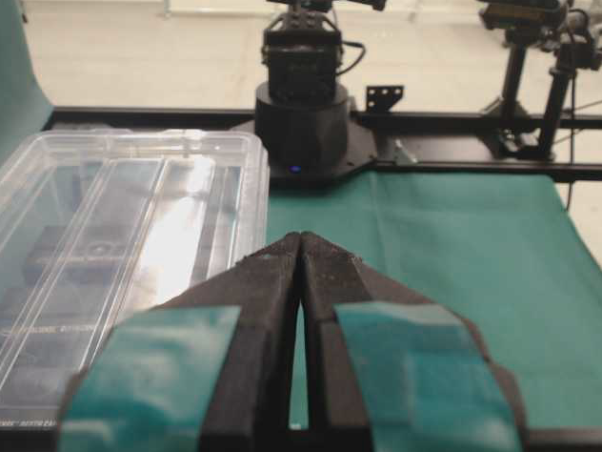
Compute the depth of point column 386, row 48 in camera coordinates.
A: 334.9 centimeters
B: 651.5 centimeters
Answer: A
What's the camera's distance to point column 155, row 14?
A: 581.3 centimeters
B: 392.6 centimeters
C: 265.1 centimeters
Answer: B
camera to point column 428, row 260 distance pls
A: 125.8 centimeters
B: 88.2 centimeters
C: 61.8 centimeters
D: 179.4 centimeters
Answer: C
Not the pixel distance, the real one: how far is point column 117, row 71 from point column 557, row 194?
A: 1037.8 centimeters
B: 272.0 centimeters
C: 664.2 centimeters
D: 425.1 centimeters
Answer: B
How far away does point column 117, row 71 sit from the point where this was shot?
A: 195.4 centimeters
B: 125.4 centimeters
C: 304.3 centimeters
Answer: C
